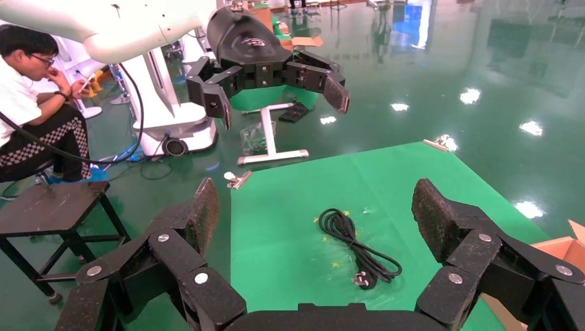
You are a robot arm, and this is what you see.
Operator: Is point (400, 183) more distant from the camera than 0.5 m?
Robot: Yes.
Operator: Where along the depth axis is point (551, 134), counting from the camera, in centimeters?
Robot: ~198.0 cm.
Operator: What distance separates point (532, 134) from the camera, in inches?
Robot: ~78.8 in.
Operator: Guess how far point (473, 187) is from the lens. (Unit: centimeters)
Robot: ~67.0 cm.
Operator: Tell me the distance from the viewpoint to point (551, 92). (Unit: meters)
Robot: ~2.450 m.
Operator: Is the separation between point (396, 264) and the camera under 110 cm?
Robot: Yes.
